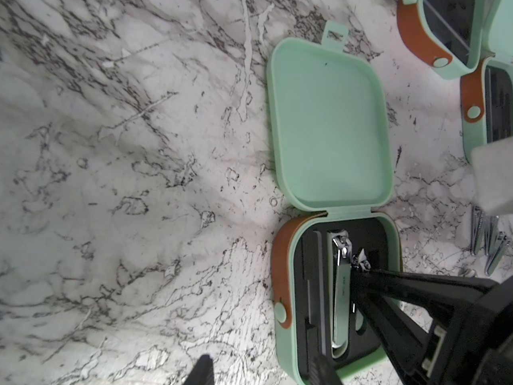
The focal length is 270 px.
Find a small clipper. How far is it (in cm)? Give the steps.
Location: (341, 247)
Opposite edges: (339, 231), (342, 354)
Apparent size = √((342 − 339)² + (354 − 231)²) = 123 px
Physical size ≈ 8.1 cm
Depth = focal length × physical size ÷ apparent size = 270 × 8.1 ÷ 123 = 17.8 cm
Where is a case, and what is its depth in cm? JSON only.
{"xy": [325, 87], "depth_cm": 19.2}
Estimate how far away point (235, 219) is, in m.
0.160
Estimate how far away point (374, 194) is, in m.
0.218
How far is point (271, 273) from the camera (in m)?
0.172
